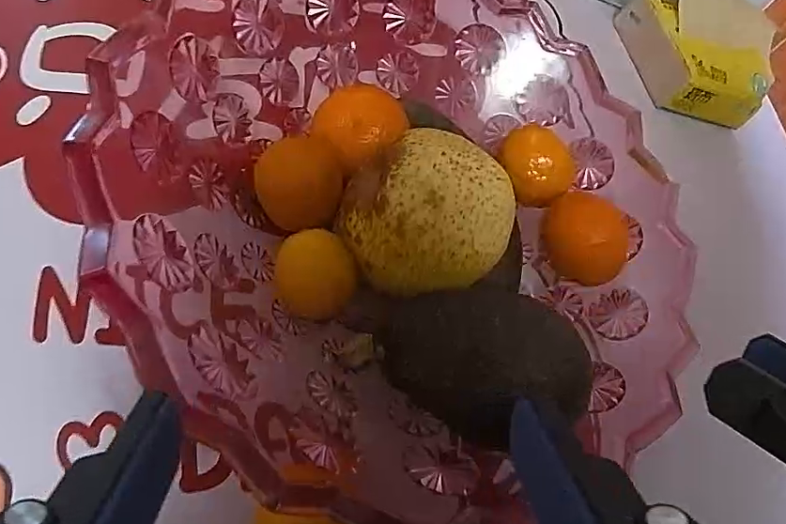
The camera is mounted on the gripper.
In the sentence 'the small orange seen at column 315, row 273 is ___ than the yellow tissue box seen at column 701, row 60', which word makes the sentence true, bigger or smaller?
Answer:
smaller
Along a one-metre shelf, which could you line up more of, end to end: the yellow tissue box seen at column 701, row 60 or the small orange seen at column 315, row 273?
Answer:
the small orange
To slide the small orange seen at column 315, row 273 horizontally in the image until it touches the dark avocado seen at column 485, row 361, which way does the small orange seen at column 315, row 273 move, right or left?
Answer:
right
